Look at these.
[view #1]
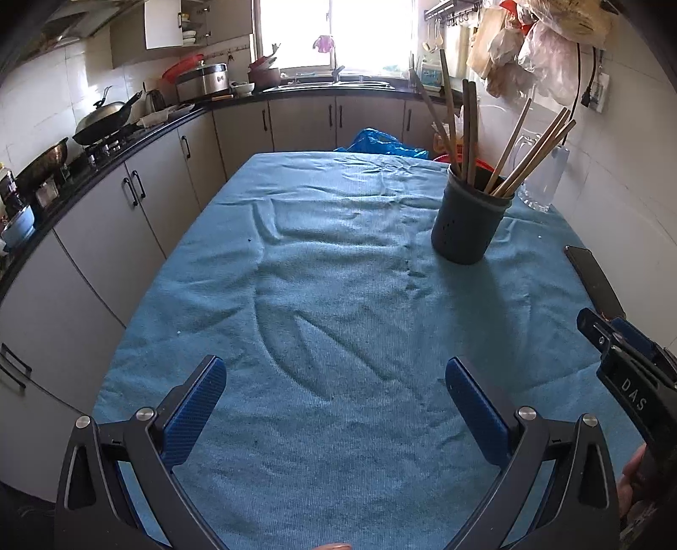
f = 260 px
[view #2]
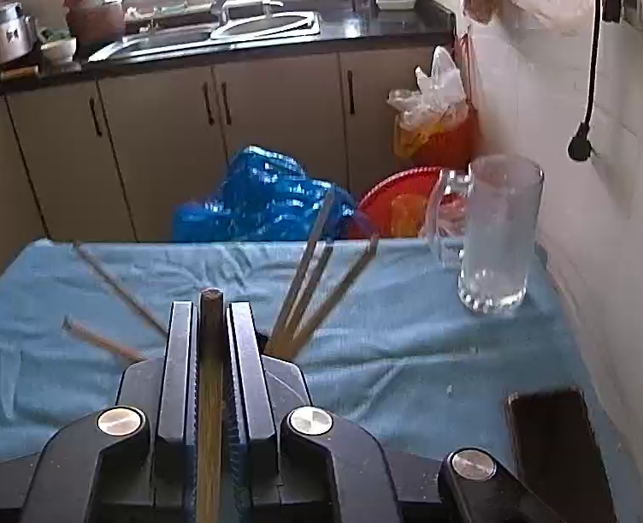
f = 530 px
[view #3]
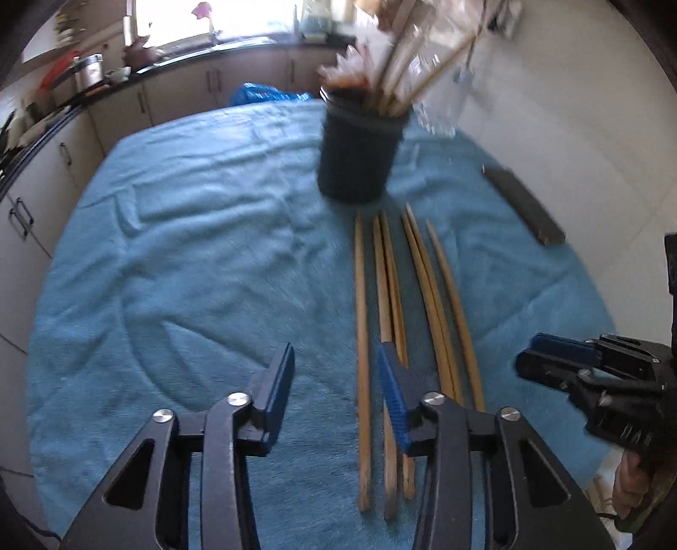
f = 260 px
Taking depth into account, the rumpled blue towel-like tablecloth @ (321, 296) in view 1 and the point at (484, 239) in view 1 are 7.7 in apart.
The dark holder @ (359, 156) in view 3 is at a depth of 8.0 in.
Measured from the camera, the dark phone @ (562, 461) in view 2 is 15.3 in away.
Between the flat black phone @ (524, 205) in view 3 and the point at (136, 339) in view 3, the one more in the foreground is the point at (136, 339) in view 3.
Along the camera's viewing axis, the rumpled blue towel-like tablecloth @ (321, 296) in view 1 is 10.1 in out.
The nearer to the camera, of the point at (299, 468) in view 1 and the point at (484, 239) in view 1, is the point at (299, 468) in view 1.
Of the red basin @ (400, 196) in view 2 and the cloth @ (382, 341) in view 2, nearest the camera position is the cloth.
